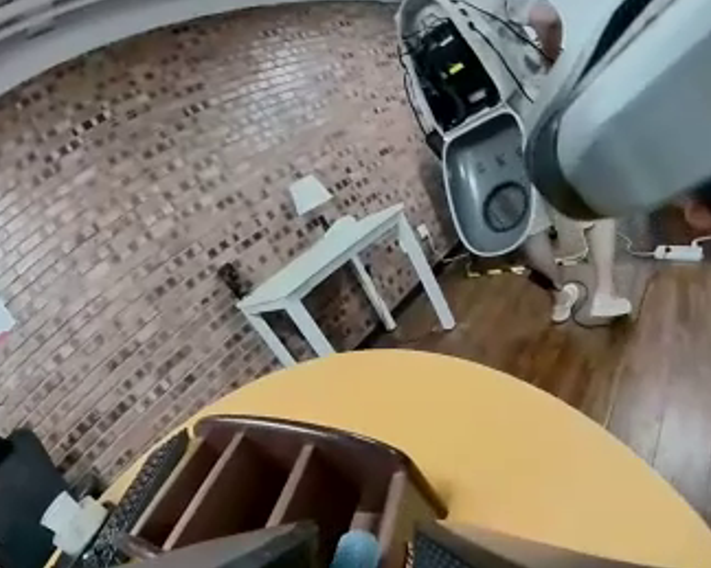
d_depth(the spot at 402,297, the spot at 277,459) = 2.30 meters
camera depth of the spot at 367,286 = 2.20 meters
line length the spot at 444,347 to the spot at 411,246 = 0.58 meters
viewer distance to the spot at 411,246 = 1.77 meters
depth separation the spot at 288,437 to the spot at 310,235 = 1.89 meters
estimated depth of the spot at 444,347 = 1.79 meters
